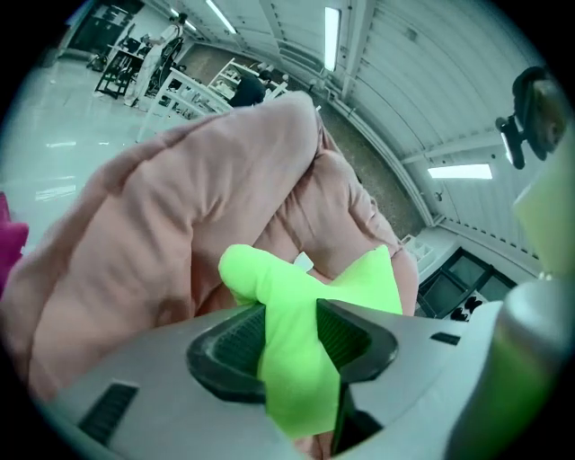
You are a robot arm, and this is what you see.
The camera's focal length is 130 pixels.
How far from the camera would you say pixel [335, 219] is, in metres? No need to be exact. 0.3 metres
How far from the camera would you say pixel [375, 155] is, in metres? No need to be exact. 2.6 metres
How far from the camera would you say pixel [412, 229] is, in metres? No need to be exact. 2.9 metres
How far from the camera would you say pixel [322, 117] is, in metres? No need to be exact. 2.6 metres
